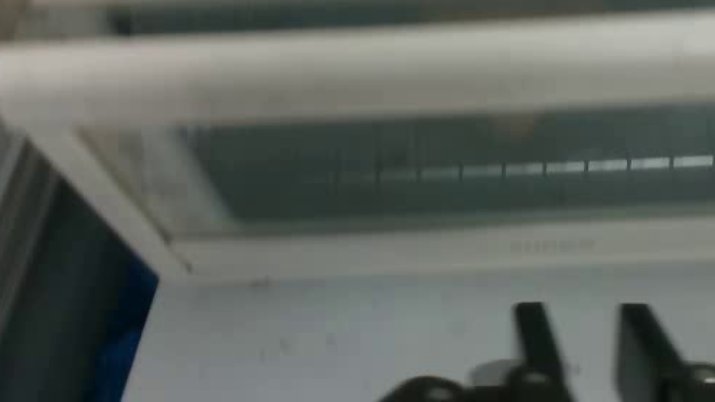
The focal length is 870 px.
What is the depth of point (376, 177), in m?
0.53
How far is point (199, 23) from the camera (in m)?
0.29
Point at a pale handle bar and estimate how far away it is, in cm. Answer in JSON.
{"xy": [456, 71], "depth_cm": 23.5}
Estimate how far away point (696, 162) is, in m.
0.51
